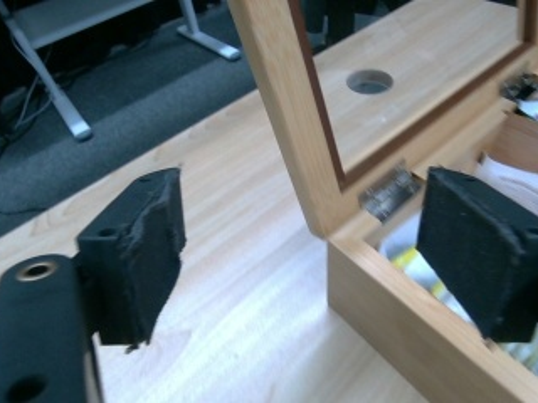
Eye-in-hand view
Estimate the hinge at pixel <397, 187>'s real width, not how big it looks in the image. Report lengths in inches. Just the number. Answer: 0.7
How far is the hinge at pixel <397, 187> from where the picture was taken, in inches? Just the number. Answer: 7.9
